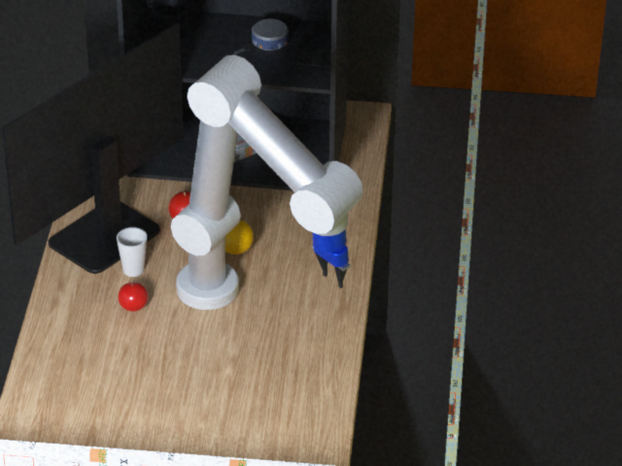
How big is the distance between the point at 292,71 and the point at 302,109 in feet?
1.104

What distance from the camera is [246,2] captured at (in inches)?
203.08

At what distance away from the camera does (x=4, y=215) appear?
6.298m

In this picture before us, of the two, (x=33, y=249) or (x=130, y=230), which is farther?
(x=33, y=249)

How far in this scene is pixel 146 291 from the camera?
4.811 meters

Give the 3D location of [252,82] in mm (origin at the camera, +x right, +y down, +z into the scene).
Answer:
(-120, -308, 4480)

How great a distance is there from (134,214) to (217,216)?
0.427 m

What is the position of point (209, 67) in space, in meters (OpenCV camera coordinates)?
(-0.232, -0.378, 5.018)

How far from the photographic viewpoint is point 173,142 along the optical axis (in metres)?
5.054

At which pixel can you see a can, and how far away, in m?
(269, 34), 5.060 m

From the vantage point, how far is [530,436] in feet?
18.487

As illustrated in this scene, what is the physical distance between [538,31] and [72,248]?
214.7 cm

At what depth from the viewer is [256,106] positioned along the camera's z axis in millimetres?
4459

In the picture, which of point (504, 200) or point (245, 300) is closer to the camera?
point (245, 300)

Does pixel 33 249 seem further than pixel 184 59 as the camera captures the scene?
Yes

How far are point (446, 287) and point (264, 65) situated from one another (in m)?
1.270

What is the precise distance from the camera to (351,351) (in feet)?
15.534

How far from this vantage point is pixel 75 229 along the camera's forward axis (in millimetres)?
5025
